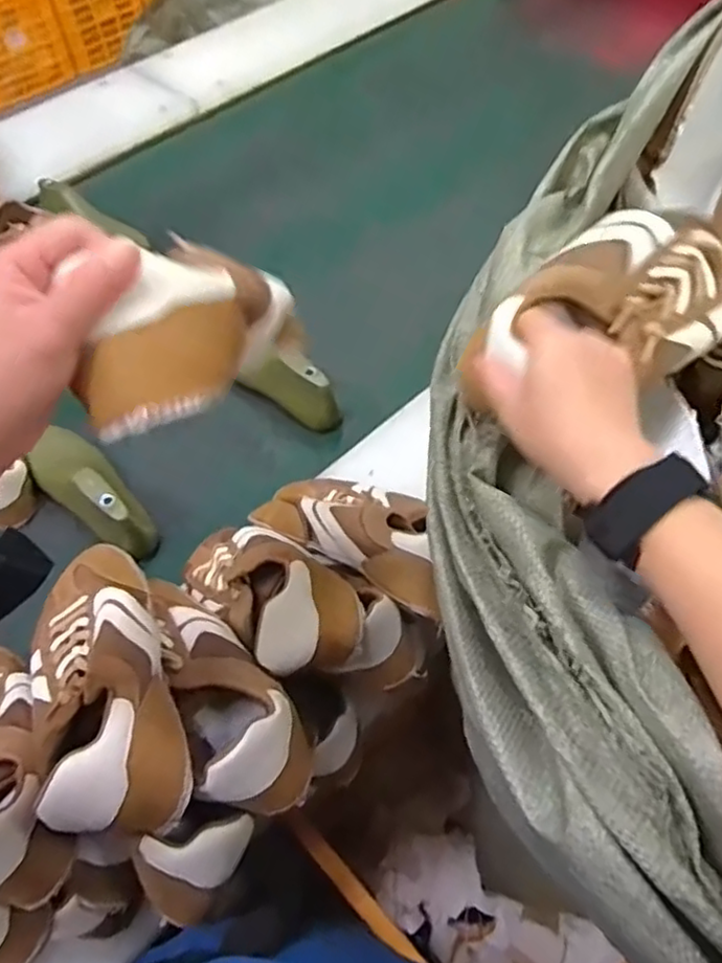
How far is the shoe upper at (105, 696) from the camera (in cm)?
48.5
